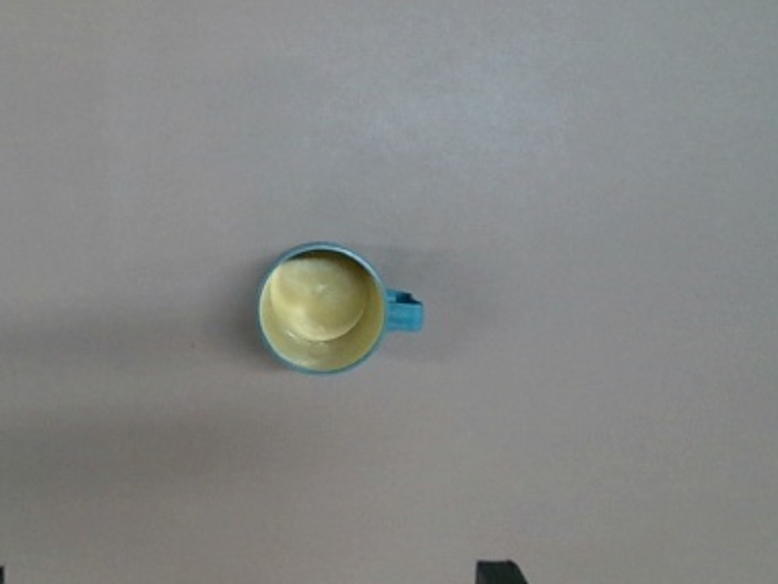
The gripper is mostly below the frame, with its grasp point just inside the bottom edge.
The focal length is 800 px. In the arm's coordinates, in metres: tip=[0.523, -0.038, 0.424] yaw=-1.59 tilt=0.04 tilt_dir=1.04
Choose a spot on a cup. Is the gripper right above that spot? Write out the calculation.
Cup: at (327, 310)
Spot straight below the gripper: (294, 312)
Offset right in the image ≈ 0.025 m
Offset up in the image ≈ 0.001 m
Image right, in the arm's axes = (cos(yaw), sin(yaw)) = (cos(-1.59), sin(-1.59)) = (-0.019, -1.000)
Image up, in the arm's axes = (-sin(yaw), cos(yaw)) = (1.000, -0.019)
Move = offset right * image right + offset up * image up = 0.025 * (-0.019, -1.000) + 0.001 * (1.000, -0.019) = (0.001, -0.025) m
Goal = tip + move = (0.523, -0.038) + (0.001, -0.025) = (0.524, -0.063) m
Distance to move = sqrt(0.001^2 + (-0.025)^2) = 0.025 m
Lined up (within 0.02 m)? 0.025 >= 0.02, so no
